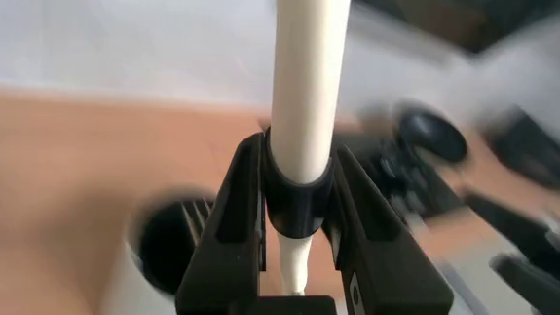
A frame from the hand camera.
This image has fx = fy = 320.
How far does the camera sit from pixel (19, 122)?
0.560 m
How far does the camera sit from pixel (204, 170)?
0.703 m
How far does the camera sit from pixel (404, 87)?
1.194 m
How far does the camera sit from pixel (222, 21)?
0.700 m
